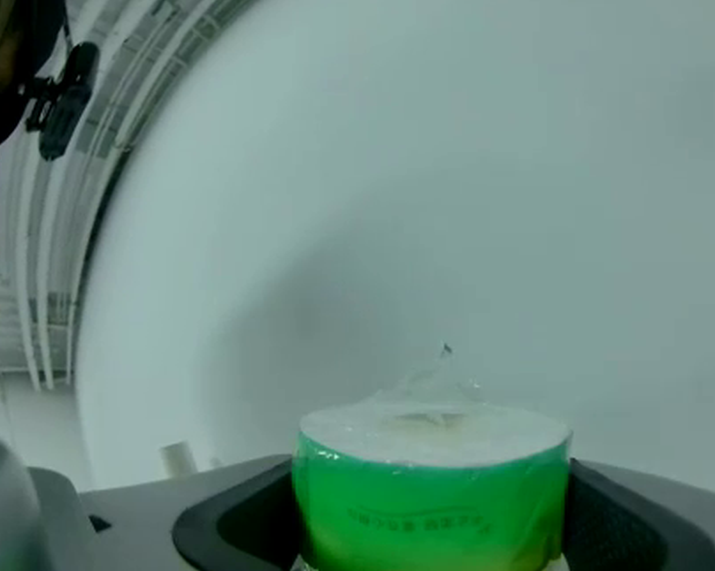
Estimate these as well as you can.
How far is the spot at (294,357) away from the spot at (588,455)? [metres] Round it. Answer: 0.23
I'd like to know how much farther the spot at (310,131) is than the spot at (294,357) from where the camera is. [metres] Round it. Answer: 0.04
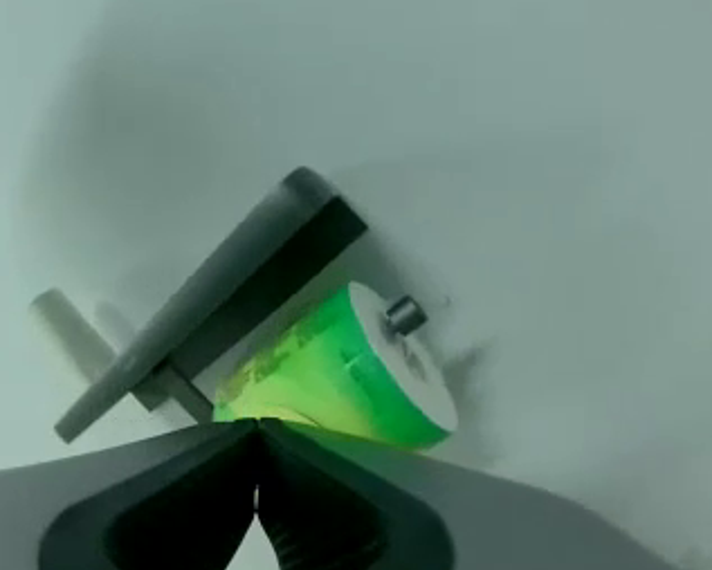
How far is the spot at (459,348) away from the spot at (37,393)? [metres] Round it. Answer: 0.51
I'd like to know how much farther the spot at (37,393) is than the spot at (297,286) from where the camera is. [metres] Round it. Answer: 0.08
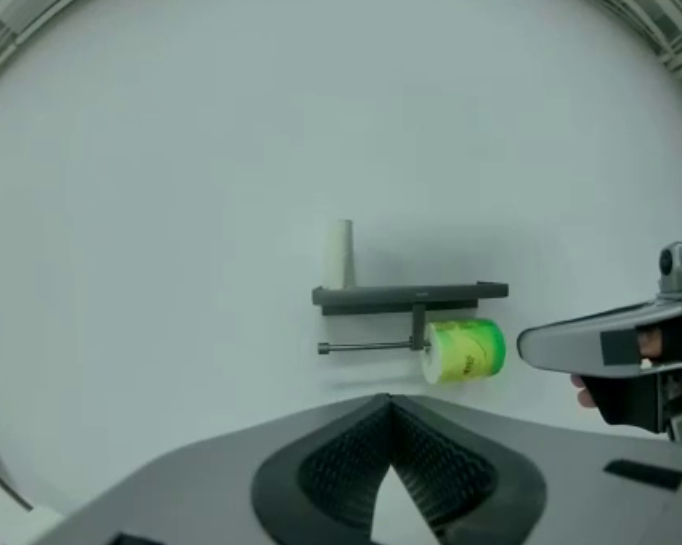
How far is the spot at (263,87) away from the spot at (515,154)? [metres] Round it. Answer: 0.53
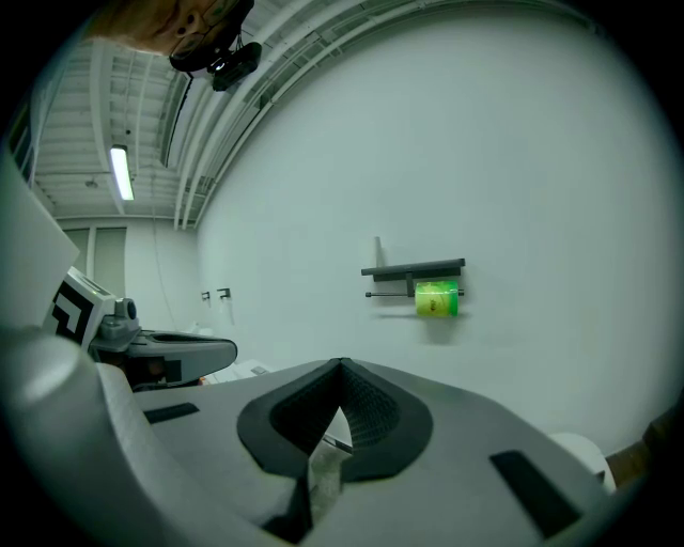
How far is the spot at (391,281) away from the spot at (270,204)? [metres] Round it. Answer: 0.89
